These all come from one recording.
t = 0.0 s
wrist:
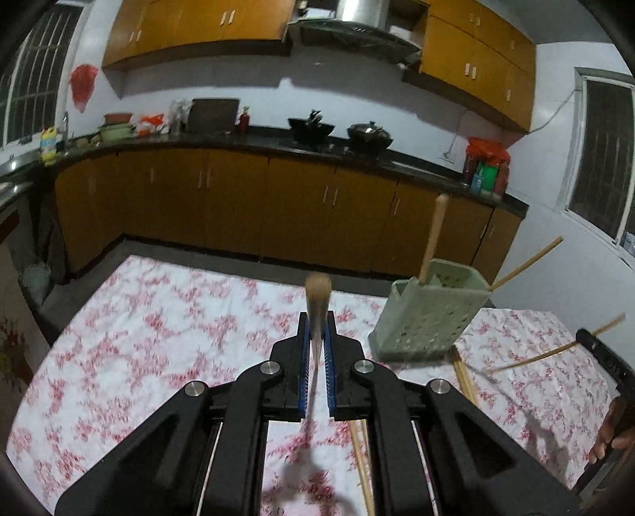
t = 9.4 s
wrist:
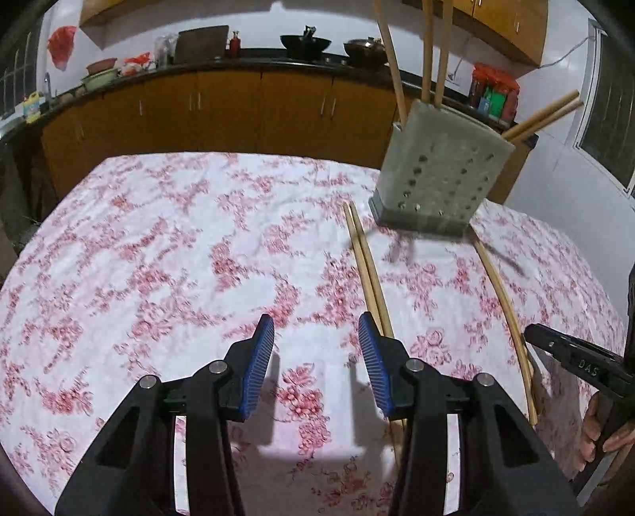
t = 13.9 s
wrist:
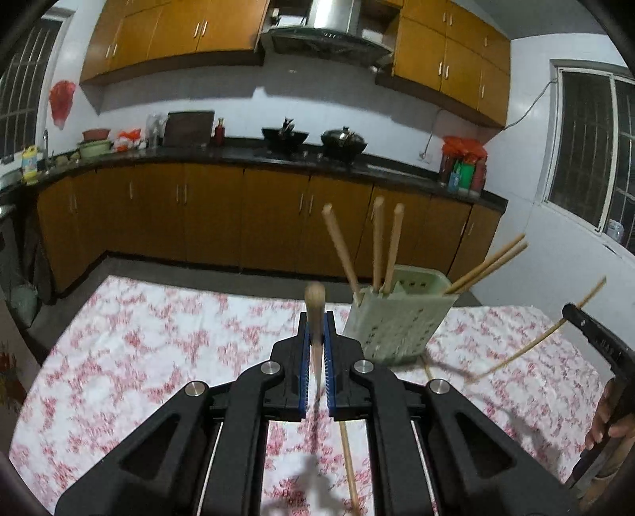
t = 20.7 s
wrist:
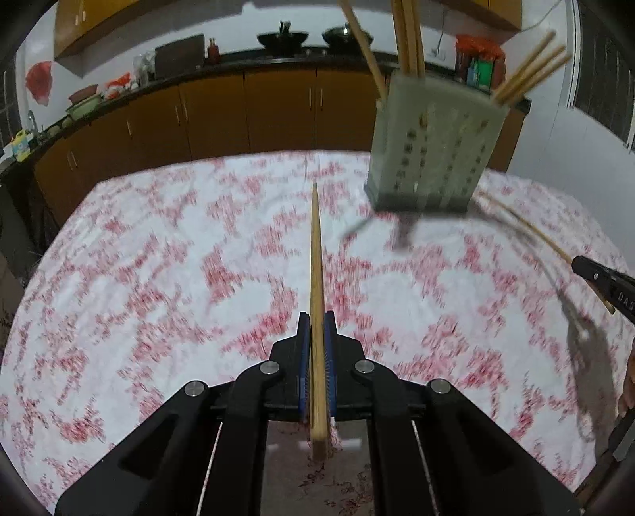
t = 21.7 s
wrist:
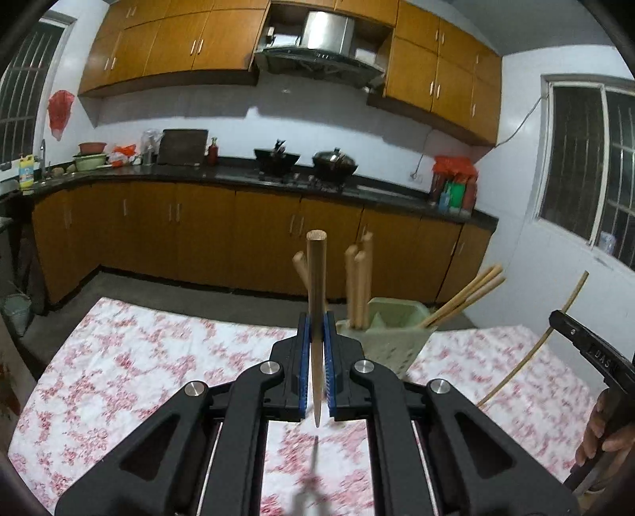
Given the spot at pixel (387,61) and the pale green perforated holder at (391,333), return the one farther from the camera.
spot at pixel (387,61)
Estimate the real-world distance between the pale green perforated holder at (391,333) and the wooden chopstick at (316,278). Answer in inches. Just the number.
8.7
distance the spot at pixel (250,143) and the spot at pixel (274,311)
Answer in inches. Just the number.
50.0
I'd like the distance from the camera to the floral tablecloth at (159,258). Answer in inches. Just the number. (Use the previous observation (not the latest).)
7.8
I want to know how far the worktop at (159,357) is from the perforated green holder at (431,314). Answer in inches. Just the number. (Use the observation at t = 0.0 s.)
13.8
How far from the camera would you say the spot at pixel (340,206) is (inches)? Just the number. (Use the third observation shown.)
57.0
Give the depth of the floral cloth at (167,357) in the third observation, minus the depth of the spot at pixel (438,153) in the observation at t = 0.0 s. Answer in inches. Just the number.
-58.9
